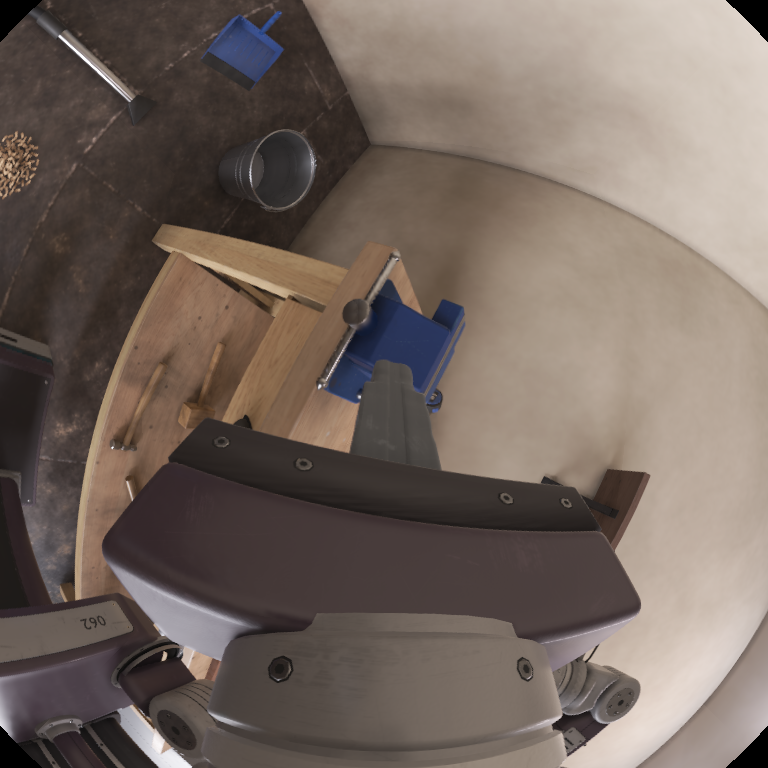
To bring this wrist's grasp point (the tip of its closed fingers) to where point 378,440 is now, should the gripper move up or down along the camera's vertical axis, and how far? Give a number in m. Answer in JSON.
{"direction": "down", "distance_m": 0.021}

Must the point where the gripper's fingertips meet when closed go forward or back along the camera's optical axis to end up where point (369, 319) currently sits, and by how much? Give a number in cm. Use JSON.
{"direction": "forward", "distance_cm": 10.6}

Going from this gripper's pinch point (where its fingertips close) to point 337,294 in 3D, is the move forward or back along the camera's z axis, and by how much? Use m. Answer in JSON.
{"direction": "forward", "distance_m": 0.217}

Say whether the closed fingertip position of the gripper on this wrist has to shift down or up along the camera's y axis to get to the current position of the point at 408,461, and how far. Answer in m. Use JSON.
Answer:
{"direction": "down", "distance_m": 0.026}

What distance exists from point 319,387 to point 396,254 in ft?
0.513

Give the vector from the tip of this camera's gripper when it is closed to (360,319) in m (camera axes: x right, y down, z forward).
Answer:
(-0.025, -0.059, 0.102)

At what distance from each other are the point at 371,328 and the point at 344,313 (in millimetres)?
31

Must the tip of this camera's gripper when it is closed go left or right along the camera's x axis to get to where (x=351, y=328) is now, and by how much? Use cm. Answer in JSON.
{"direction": "left", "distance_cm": 3.5}

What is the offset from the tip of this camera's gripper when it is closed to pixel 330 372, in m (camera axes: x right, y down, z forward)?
(-0.055, -0.009, 0.109)

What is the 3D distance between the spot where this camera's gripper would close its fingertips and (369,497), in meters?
0.126

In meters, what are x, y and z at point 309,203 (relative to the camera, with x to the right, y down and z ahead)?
(-0.348, -0.842, 1.249)

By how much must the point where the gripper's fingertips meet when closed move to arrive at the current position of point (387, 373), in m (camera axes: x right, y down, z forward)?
(-0.001, -0.003, -0.025)

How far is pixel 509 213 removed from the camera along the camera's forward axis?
1.030 m

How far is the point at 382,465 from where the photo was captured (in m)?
0.074

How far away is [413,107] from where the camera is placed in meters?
0.982

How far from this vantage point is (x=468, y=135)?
40.07 inches

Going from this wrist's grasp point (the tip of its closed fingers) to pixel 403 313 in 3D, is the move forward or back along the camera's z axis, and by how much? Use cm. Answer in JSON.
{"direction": "forward", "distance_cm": 12.9}

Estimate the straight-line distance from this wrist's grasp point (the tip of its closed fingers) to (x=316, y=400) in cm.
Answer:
23.0

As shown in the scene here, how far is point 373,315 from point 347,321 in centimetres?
2.7

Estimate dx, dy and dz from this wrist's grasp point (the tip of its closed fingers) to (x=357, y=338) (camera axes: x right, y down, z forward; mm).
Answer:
(-31, -45, 133)
